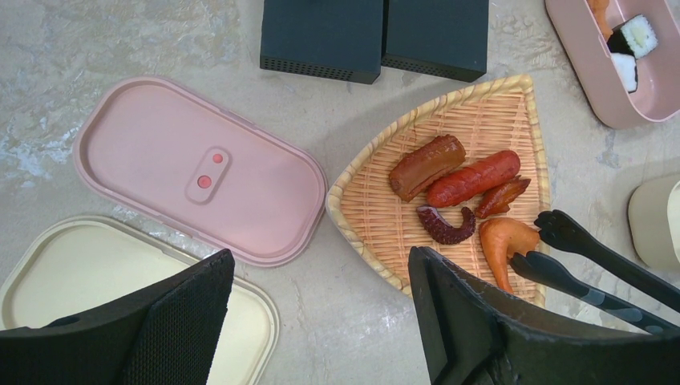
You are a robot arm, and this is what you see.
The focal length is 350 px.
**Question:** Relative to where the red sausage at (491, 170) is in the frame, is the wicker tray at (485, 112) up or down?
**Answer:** up

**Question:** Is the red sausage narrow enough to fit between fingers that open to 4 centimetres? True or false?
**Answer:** True.

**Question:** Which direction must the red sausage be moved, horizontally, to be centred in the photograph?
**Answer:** left

